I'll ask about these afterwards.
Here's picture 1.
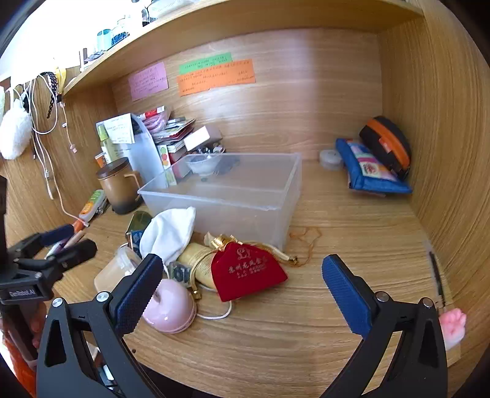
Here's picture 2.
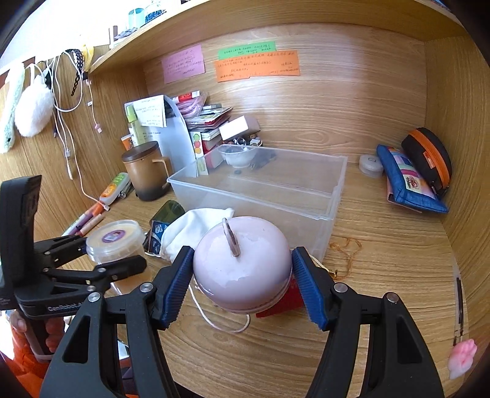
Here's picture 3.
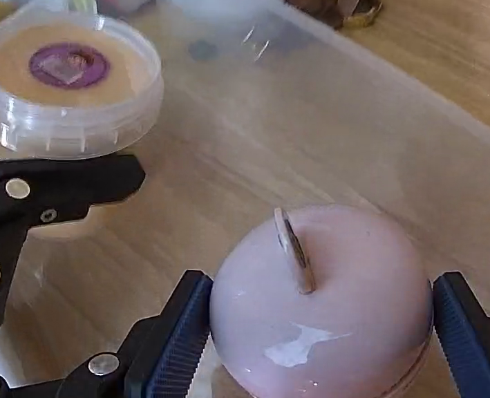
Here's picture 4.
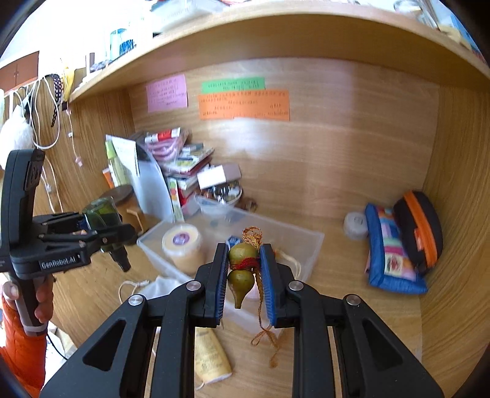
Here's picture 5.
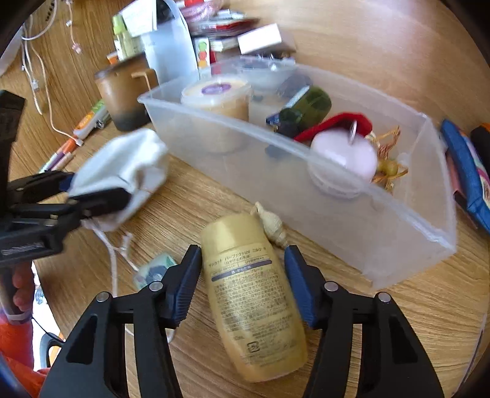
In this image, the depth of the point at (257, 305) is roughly 9 cm.
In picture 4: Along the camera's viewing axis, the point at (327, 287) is 26 cm out.
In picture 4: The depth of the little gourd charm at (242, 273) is 11 cm.
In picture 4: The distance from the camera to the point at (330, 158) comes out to 35 cm.
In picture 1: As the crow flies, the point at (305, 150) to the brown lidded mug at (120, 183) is 45 cm.
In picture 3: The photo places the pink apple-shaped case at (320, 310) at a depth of 9 cm.
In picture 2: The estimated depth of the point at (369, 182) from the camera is 34 cm.
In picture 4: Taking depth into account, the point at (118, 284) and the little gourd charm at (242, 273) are 31 cm apart.
